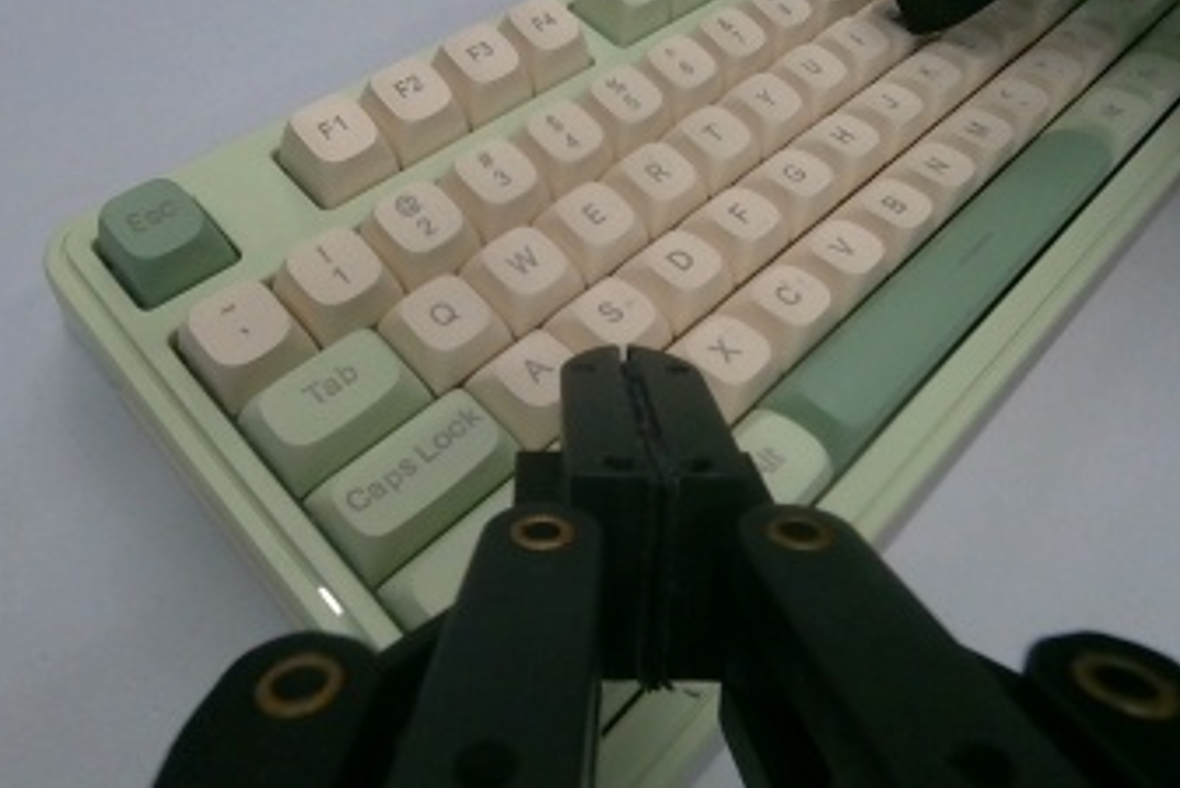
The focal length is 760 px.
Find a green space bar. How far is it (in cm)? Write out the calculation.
Location: (859, 376)
Edge pixels: (916, 261), (978, 317)
Apparent span = sqrt((978 - 916)^2 + (317 - 261)^2) = 84 px
True span ≈ 1.6 cm
Distance from the camera = focal length * true span / apparent span = 760 * 1.6 / 84 = 14.5 cm
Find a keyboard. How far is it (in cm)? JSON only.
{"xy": [737, 180], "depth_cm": 16.7}
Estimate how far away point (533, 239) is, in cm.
14.5
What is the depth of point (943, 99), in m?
0.183
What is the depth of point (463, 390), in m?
0.131
